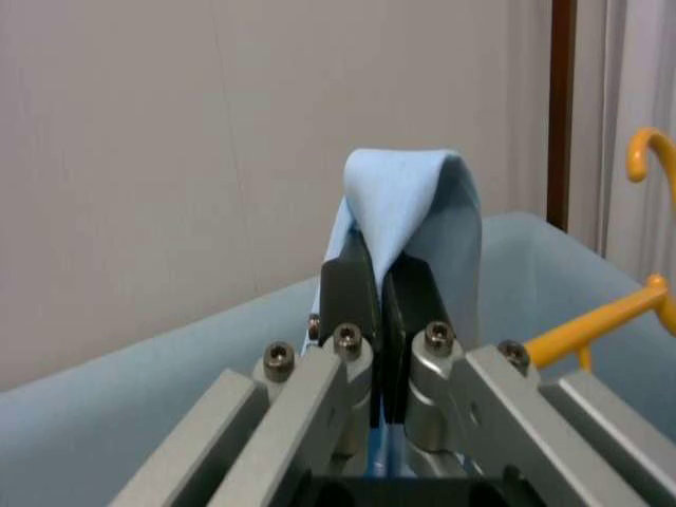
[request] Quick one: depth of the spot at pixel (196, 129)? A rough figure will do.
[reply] 604 millimetres
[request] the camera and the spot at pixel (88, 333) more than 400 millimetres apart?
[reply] yes
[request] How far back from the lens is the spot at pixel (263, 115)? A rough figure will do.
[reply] 650 millimetres
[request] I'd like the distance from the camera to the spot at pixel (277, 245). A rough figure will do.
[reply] 710 millimetres
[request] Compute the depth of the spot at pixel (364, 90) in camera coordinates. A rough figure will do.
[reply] 721 millimetres
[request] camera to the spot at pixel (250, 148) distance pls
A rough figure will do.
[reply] 651 millimetres
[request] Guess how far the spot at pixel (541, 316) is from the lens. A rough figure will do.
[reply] 737 millimetres
